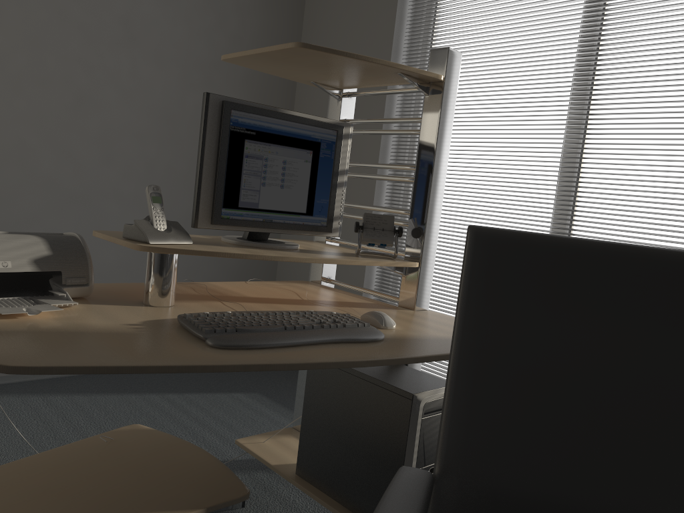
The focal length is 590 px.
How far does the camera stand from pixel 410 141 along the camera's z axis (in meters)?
3.14

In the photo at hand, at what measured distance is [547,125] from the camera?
271 cm

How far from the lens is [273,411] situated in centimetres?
288

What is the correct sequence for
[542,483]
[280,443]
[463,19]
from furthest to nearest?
[463,19], [280,443], [542,483]

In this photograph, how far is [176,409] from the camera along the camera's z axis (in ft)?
9.08

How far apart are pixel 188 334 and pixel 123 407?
1654 millimetres

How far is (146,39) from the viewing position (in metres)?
3.07

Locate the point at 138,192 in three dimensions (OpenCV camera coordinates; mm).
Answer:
(-1087, -345, 3166)

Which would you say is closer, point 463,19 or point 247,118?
point 247,118

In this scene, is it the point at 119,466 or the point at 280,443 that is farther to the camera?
the point at 280,443

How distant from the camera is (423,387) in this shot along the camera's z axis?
5.50 ft

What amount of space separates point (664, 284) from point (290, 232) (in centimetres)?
121

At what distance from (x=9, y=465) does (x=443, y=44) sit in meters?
2.71

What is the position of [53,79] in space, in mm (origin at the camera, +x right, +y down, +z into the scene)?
(-1367, -836, 2803)

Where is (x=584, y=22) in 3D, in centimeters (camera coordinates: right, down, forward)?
(101, -97, 246)

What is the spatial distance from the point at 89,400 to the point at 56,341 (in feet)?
5.96

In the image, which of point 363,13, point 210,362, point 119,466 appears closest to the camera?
point 210,362

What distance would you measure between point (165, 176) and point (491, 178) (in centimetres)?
174

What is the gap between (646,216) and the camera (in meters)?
2.28

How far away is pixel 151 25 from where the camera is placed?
10.1 feet

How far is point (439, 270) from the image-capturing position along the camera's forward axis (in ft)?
9.78

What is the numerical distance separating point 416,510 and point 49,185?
280 cm

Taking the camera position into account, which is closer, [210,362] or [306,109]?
[210,362]
